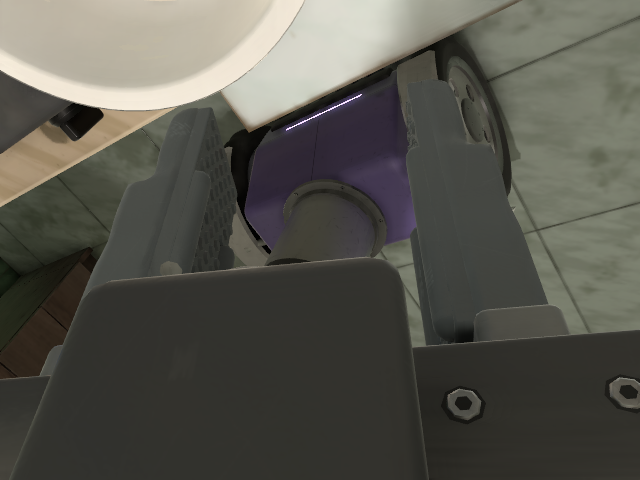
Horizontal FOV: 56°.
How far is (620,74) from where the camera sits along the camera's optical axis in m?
1.16

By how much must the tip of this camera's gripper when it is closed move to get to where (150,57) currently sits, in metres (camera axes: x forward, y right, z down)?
(0.136, -0.081, -0.063)

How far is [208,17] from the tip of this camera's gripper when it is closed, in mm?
166

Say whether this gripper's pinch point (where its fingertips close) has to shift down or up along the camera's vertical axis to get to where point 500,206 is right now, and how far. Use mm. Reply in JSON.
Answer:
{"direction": "down", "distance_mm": 19}

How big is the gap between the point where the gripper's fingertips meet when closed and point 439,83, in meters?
0.04

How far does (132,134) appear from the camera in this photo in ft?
5.32

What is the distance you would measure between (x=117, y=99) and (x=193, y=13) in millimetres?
58

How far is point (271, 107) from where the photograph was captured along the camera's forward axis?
0.37 meters

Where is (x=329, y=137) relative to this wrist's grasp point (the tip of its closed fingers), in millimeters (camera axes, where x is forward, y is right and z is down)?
(966, 19, -164)

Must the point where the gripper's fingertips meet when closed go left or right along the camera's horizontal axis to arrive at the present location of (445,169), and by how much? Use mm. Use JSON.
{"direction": "right", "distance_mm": 25}

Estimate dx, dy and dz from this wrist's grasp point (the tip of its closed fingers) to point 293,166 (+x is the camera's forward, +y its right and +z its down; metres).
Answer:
(0.992, -0.049, -0.114)

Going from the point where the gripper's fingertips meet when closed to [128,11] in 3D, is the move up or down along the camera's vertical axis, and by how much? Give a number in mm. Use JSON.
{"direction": "up", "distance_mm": 93}

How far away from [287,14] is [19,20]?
0.15 metres

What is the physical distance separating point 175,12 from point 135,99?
2.15 inches

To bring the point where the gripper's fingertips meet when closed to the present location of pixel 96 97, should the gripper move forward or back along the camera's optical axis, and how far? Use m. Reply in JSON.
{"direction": "forward", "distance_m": 0.135}

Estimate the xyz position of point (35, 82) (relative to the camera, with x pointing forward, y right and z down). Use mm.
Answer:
(297, -139, -77)

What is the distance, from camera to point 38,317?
1.77 m

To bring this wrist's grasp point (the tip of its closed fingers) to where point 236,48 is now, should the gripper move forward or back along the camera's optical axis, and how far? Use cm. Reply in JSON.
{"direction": "forward", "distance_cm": 9.8}

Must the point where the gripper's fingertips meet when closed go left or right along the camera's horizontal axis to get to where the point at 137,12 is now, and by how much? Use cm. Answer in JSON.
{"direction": "left", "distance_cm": 9.3}

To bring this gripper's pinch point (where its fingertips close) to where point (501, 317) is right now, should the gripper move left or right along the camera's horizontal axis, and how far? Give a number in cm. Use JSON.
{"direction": "right", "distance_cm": 2.7}
